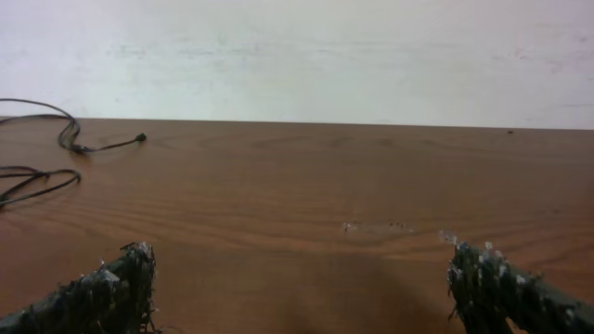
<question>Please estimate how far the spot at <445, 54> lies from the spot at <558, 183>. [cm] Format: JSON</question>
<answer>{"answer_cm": 26.6}</answer>
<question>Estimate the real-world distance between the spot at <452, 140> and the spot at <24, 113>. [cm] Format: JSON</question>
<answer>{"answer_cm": 92.4}</answer>
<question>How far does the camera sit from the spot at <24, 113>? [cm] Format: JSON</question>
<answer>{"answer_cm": 69.0}</answer>
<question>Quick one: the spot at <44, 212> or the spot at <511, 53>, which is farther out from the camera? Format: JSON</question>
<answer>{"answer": "spot at <511, 53>"}</answer>
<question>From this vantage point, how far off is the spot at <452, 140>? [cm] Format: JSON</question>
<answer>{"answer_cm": 53.9}</answer>
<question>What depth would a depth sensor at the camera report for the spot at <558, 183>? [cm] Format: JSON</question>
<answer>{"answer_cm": 41.9}</answer>
